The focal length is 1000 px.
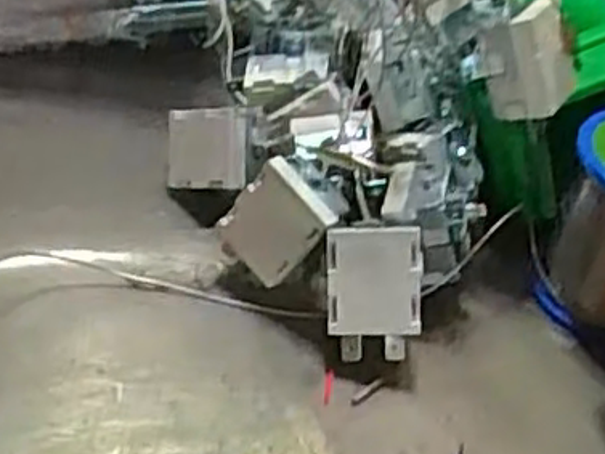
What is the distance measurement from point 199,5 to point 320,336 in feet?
0.625

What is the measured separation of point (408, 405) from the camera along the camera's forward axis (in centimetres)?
33.5

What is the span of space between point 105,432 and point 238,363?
0.177ft

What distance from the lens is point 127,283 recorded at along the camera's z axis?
0.352 m

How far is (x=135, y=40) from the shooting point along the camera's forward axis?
0.472m

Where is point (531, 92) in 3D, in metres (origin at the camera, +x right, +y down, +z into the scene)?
(0.078, -0.046, 0.356)

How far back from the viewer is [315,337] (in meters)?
0.348

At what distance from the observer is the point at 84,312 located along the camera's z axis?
13.27 inches

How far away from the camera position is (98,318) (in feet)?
1.102

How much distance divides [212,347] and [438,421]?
0.078 m

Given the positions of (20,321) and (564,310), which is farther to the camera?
(564,310)

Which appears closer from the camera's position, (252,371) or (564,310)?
(252,371)

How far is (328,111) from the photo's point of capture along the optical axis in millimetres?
380

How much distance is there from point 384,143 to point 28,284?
6.04 inches

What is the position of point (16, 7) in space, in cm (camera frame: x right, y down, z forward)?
(-12.6, -9.8, 43.9)

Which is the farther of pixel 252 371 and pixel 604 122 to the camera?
pixel 604 122

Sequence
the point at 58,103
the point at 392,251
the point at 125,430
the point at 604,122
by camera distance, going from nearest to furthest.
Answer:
the point at 125,430 → the point at 392,251 → the point at 604,122 → the point at 58,103

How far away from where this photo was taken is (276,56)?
0.430 meters

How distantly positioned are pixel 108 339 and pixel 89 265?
32 mm

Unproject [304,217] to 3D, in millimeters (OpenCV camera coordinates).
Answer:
(0, -3, 337)

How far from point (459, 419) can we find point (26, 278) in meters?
0.154

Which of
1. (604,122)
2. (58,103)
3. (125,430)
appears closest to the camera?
(125,430)

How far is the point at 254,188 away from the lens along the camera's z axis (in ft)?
1.142
